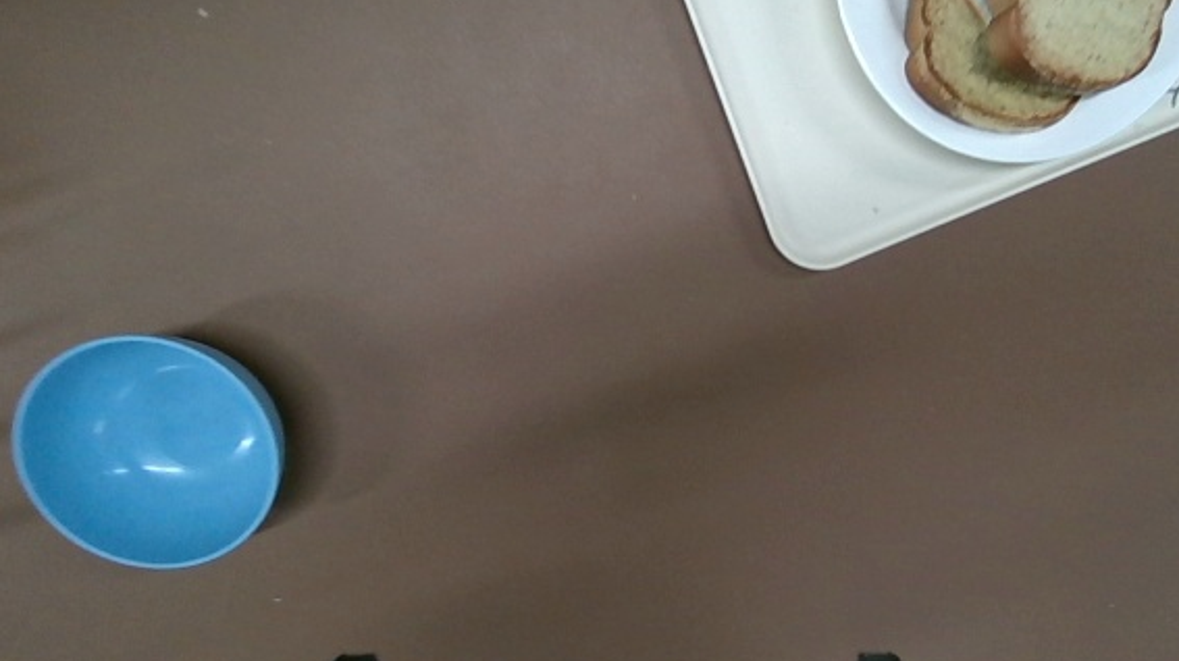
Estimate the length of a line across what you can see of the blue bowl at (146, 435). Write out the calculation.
Physical size ≈ 13.1 cm
Edges: (147, 337), (147, 566)
Apparent size = 566 − 337 = 229 px
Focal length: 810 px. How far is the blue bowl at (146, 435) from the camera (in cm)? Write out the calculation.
Depth = focal length × physical size / apparent size = 810 × 13.1 / 229 = 46.3 cm
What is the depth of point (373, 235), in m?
0.466
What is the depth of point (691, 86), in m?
0.462
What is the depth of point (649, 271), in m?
0.485
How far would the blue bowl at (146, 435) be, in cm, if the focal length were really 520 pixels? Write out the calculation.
Depth = focal length × physical size / apparent size = 520 × 13.1 / 229 = 29.7 cm
